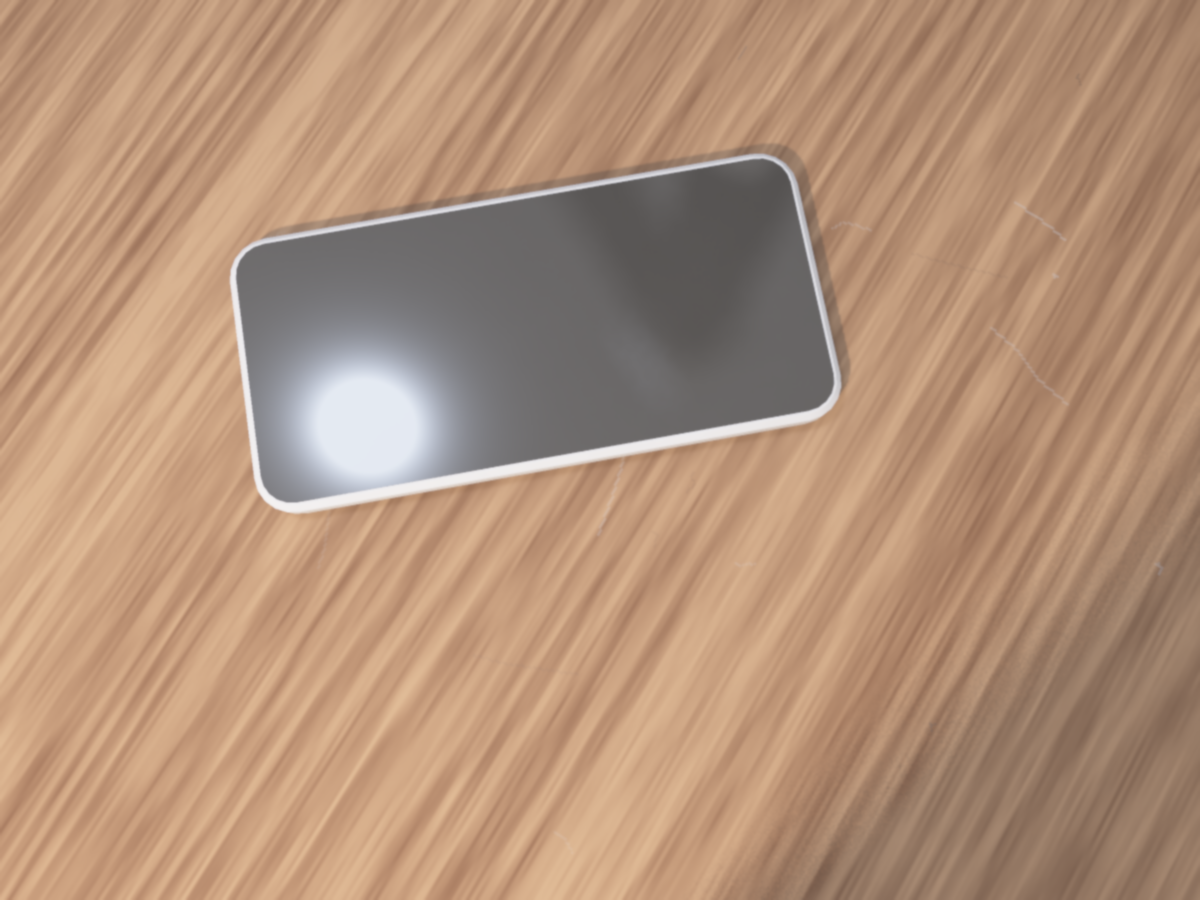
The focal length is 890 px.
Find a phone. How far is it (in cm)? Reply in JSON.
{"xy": [530, 333], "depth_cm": 22.4}
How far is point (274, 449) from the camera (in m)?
0.22
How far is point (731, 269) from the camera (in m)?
0.23
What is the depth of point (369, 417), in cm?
22.1
